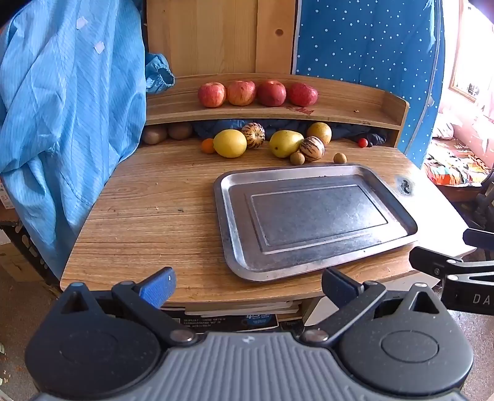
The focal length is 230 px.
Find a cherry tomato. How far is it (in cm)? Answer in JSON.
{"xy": [363, 142], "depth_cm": 48.9}
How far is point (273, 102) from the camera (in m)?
0.458
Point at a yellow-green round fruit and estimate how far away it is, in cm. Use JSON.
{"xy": [320, 132], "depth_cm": 44.8}
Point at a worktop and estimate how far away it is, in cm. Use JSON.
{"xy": [148, 216], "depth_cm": 30.9}
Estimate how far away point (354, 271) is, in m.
0.252
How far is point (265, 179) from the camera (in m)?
0.375
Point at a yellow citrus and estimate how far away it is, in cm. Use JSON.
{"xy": [230, 143], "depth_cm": 40.1}
